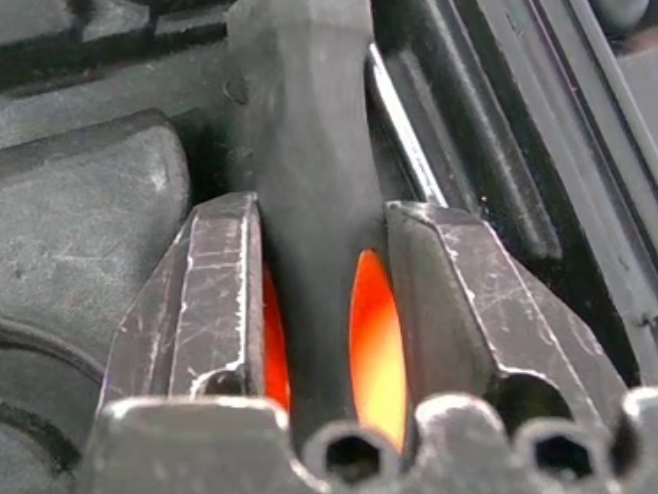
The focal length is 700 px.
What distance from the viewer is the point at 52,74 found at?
0.390ft

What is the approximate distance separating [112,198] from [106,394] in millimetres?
44

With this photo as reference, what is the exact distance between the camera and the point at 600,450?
59mm

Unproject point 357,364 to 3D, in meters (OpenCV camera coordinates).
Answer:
(0.004, 0.015, 0.095)

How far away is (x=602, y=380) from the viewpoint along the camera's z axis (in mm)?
69

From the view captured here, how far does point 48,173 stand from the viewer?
4.01 inches

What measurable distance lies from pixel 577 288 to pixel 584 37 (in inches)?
1.70

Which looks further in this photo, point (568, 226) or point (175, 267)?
point (568, 226)

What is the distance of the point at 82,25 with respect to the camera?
0.373 feet

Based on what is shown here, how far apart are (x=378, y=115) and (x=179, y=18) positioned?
1.58 inches

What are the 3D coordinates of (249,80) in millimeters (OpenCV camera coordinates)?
(-12, -26, 109)

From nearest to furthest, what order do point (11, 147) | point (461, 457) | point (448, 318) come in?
point (461, 457) → point (448, 318) → point (11, 147)

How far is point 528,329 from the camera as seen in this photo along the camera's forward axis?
0.242 feet

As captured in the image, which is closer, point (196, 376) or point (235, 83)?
point (196, 376)

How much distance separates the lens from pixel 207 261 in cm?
8.7

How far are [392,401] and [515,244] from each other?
3.9 centimetres

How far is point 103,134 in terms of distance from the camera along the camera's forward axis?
0.346ft
